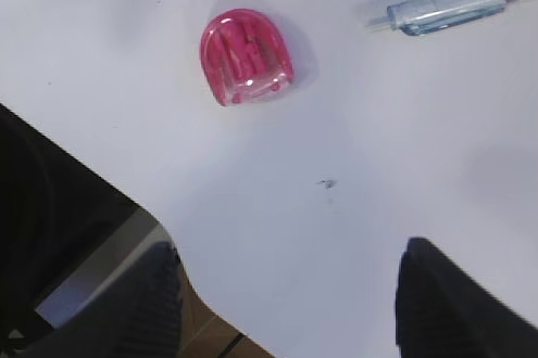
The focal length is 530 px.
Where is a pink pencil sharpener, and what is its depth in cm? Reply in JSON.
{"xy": [247, 65], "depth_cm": 22.9}
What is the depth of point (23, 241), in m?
0.40
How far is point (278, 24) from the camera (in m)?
0.24
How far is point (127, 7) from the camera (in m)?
0.24
